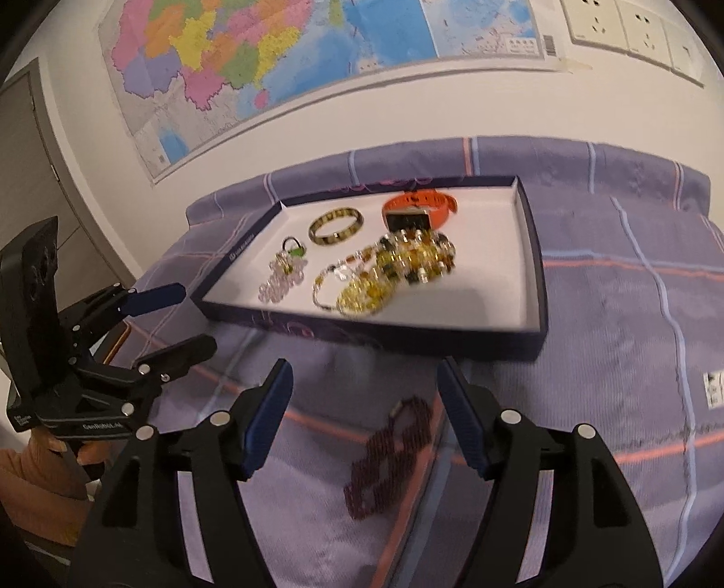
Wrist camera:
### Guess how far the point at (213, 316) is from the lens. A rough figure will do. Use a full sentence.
The photo places the point at (213, 316) at a depth of 25 centimeters.

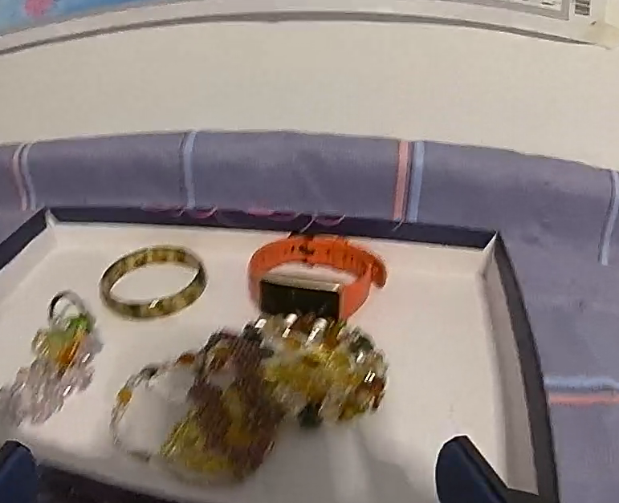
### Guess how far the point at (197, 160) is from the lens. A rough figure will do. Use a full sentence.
The photo places the point at (197, 160) at a depth of 37 centimeters.

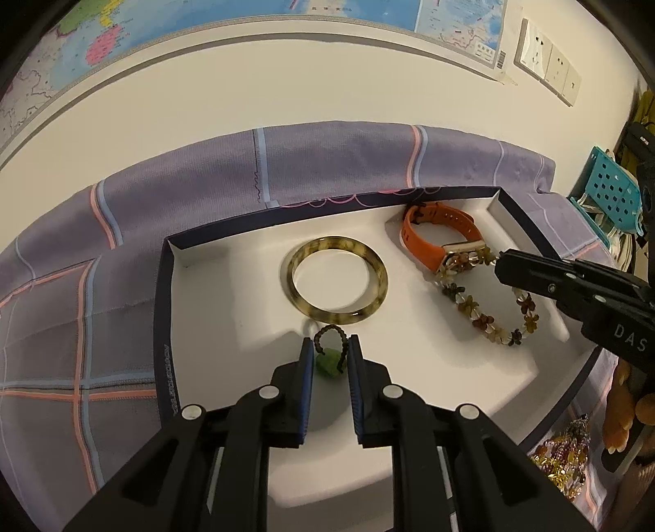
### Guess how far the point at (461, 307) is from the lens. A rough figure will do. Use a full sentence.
The photo places the point at (461, 307) at a depth of 15 centimeters.

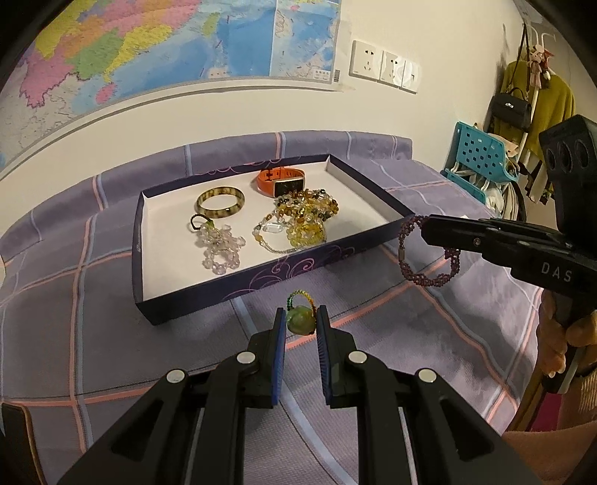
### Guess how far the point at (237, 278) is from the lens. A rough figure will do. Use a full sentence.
The photo places the point at (237, 278) at a depth of 17 centimeters.

